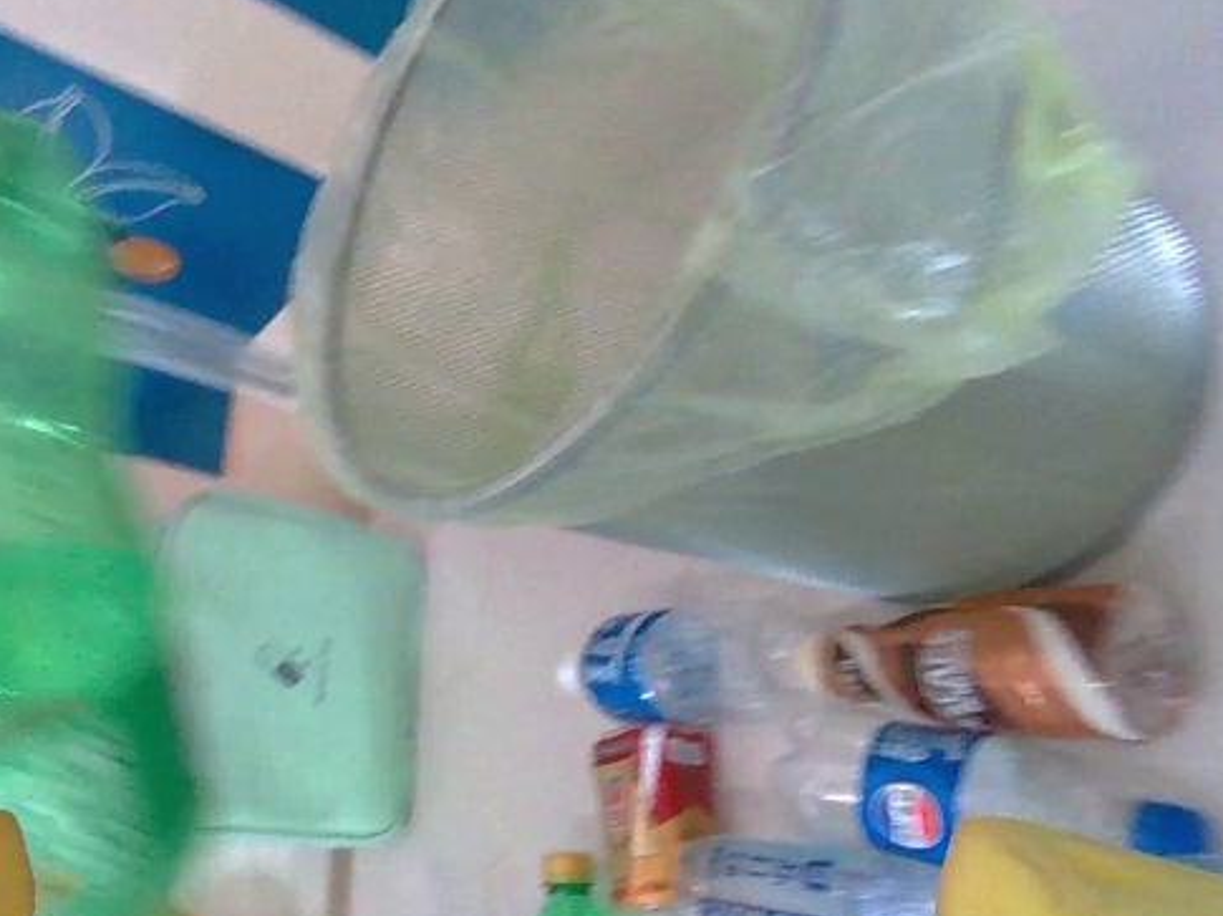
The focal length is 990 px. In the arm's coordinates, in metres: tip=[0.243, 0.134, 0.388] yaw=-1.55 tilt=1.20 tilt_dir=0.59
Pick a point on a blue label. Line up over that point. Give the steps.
Blue label: pixel (916, 763)
Spot straight below the gripper: right of the picture
Error right in the picture ≈ -0.144 m
Error up in the picture ≈ 0.068 m
Picture right, in the arm's axes = (cos(yaw), sin(yaw)) = (cos(-1.55), sin(-1.55)) = (0.021, -1.000)
Picture up, in the arm's axes = (-sin(yaw), cos(yaw)) = (1.000, 0.021)
Move = error right × picture right + error up × picture up = -0.144 × (0.021, -1.000) + 0.068 × (1.000, 0.021) = (0.065, 0.145) m
Target = tip + move = (0.243, 0.134) + (0.065, 0.145) = (0.308, 0.279) m
Distance to move = √(0.065² + 0.145²) = 0.159 m
Lined up already (within 0.02 m)? 0.159 ≥ 0.02, so no
